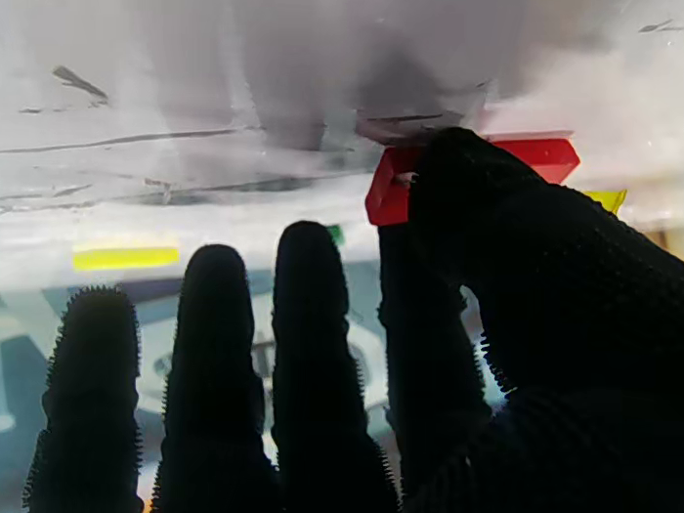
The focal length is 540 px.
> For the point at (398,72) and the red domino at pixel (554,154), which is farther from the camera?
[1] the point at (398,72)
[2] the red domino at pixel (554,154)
[2]
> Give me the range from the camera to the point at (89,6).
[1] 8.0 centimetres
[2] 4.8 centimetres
[2]
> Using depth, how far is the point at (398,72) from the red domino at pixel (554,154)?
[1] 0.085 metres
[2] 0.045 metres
[2]
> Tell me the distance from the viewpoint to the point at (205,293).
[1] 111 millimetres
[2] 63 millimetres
[1]
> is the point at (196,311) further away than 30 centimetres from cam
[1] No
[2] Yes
[1]
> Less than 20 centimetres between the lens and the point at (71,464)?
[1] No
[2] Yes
[2]
